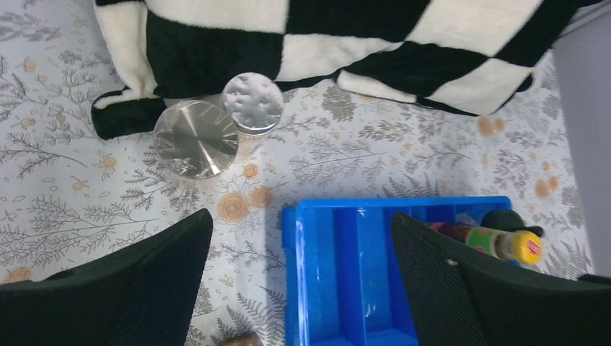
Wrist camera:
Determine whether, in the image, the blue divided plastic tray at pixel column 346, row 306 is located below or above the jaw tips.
below
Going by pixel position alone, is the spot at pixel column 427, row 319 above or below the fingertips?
below
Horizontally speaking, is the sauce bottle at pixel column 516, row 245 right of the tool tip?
yes
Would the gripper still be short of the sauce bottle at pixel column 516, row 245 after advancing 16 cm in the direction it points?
no
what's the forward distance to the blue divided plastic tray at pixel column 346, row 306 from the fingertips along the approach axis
about 2.0 in
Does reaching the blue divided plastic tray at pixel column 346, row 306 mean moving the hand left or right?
right
